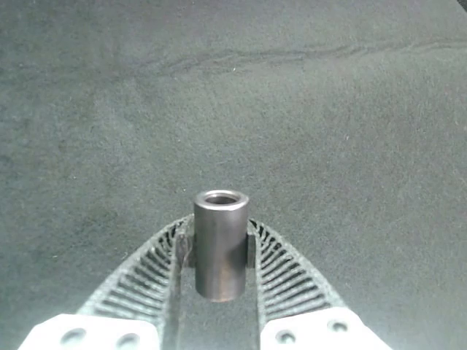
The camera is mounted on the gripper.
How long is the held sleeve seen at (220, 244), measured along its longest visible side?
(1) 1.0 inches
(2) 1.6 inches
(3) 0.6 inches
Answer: (2)
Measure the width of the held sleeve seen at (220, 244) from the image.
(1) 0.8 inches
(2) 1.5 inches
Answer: (1)
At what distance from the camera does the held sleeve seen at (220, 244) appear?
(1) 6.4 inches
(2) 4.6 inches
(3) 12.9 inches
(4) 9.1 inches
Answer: (2)
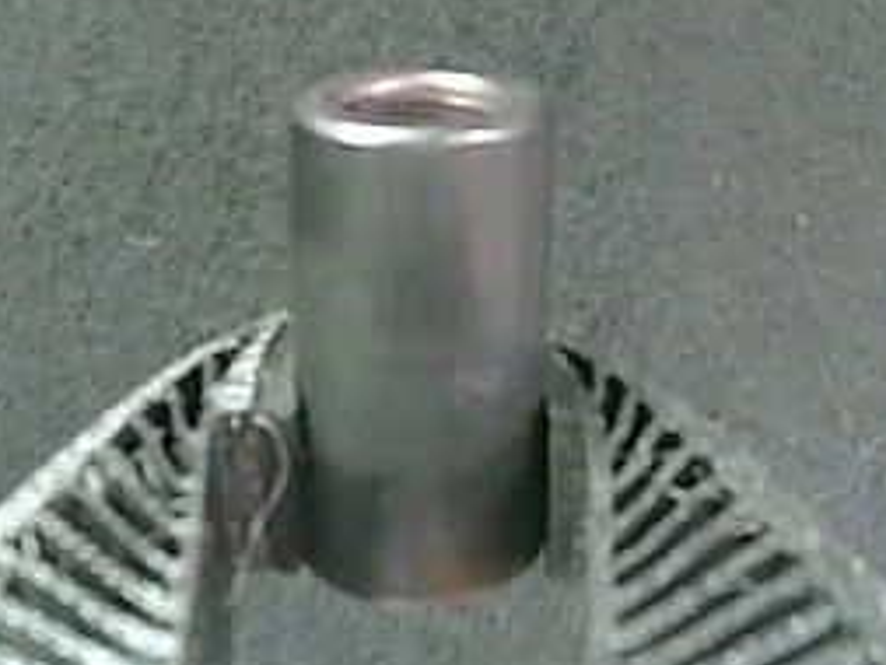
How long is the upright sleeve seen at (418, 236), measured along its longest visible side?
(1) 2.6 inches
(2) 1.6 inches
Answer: (2)
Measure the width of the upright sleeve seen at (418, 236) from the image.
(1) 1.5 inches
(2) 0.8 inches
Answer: (2)
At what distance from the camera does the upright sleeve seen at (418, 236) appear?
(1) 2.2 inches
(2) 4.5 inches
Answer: (2)
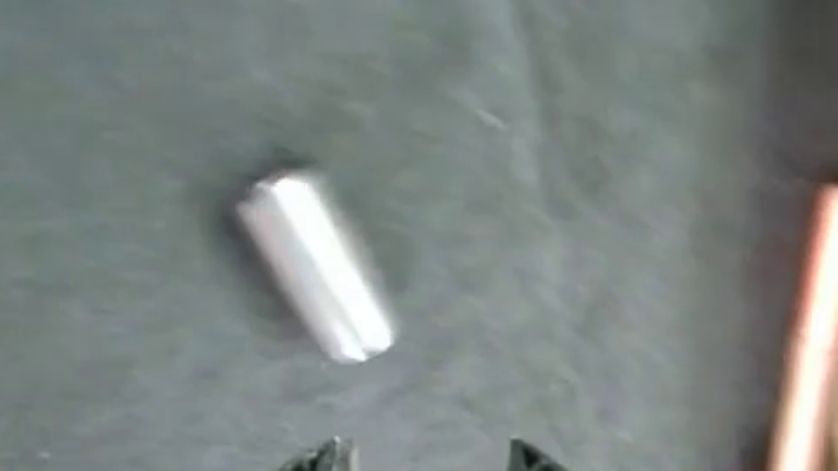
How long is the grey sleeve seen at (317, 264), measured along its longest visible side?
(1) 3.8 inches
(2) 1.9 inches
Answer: (2)
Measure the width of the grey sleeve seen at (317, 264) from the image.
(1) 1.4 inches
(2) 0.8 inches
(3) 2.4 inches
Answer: (2)
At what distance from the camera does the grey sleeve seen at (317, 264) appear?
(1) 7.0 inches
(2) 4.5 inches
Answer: (1)
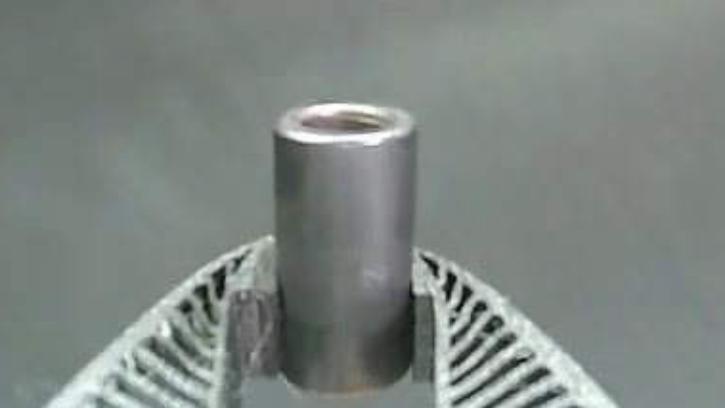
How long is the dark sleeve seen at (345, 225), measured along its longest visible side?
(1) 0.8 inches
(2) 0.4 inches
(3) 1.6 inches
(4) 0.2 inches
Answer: (3)
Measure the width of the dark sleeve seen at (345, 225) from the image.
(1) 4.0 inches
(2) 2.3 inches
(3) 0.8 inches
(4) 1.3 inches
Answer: (3)
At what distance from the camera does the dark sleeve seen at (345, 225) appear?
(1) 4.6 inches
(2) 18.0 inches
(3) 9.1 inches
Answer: (1)
